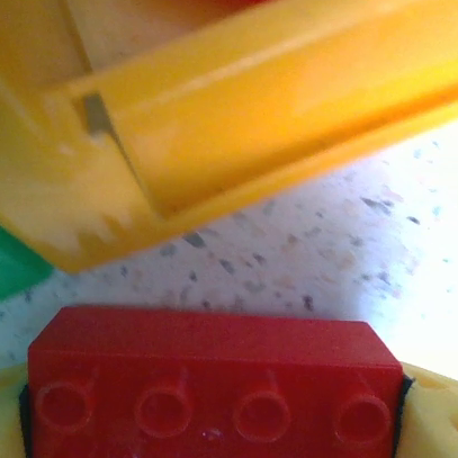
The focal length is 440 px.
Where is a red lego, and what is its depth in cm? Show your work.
Pixel: (158, 403)
Opposite edges: (32, 401), (397, 401)
Size in pixels = 397 − 32 = 365 px
Real size ≈ 6.1 cm
Distance = focal length × real size ÷ size in pixels = 440 × 6.1 ÷ 365 = 7.4 cm
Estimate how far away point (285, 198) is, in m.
0.093
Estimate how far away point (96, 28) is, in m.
0.083
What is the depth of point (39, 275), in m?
0.089
